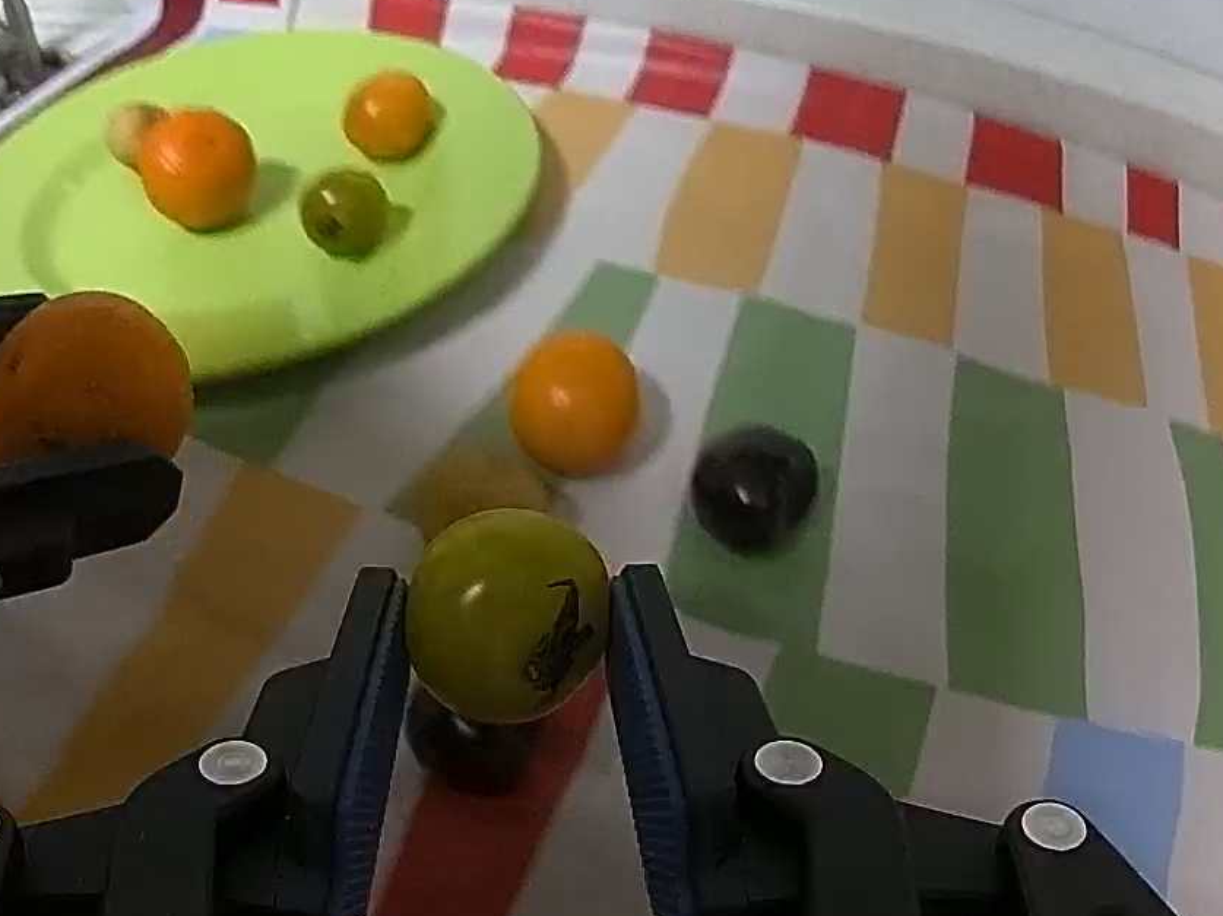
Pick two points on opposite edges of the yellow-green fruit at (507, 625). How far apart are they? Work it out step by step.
Actual span ≈ 2.8 cm
Opposite edges: (507, 507), (507, 723)
Span in the image = 723 − 507 = 216 px
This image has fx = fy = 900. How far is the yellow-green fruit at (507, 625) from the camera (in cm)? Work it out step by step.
Depth = focal length × actual span / span in the image = 900 × 2.8 / 216 = 11.7 cm
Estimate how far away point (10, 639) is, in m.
0.181
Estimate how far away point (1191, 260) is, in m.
0.287
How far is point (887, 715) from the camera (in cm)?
16.8
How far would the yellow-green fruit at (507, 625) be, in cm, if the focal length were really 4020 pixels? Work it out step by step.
Depth = focal length × actual span / span in the image = 4020 × 2.8 / 216 = 52.1 cm
